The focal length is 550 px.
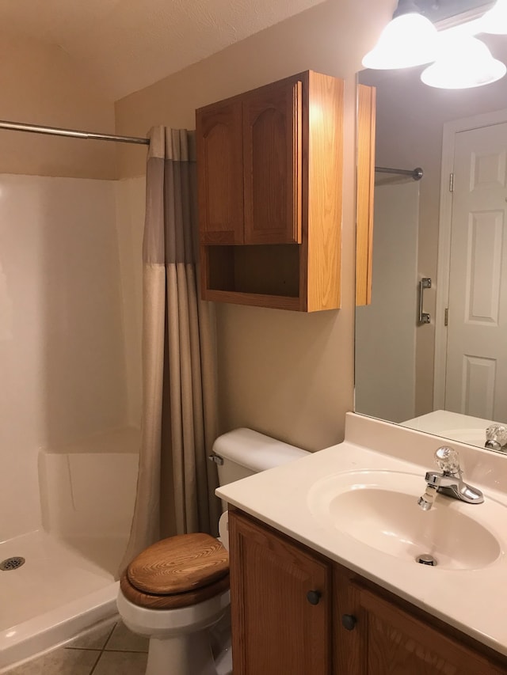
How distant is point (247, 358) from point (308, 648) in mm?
1082

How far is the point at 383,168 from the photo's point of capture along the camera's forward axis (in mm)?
1571

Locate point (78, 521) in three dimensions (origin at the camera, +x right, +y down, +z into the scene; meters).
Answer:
(-0.85, 0.89, 2.66)

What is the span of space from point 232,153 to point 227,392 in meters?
0.94

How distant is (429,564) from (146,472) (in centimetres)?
122

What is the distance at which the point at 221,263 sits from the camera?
202 centimetres

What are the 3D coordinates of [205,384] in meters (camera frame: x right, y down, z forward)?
(-0.19, 0.19, 2.16)

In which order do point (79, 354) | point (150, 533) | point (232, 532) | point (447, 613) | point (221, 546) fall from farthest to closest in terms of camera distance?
point (79, 354)
point (150, 533)
point (221, 546)
point (232, 532)
point (447, 613)

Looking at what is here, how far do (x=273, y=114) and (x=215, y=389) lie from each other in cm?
107

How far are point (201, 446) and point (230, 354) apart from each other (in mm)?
381

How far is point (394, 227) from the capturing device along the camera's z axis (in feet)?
5.16

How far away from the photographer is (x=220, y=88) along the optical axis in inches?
80.2

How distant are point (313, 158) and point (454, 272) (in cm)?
50

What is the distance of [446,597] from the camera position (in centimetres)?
96

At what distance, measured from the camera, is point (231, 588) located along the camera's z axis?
1423 mm

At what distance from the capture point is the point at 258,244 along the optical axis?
184cm

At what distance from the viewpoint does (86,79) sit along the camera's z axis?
8.62ft

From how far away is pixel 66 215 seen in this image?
262cm

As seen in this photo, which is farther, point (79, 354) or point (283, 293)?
point (79, 354)

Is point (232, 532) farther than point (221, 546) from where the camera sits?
No

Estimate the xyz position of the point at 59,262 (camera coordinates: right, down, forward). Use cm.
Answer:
(-92, -36, 262)

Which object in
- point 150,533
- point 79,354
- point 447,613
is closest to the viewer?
point 447,613

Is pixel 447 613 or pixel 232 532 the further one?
pixel 232 532
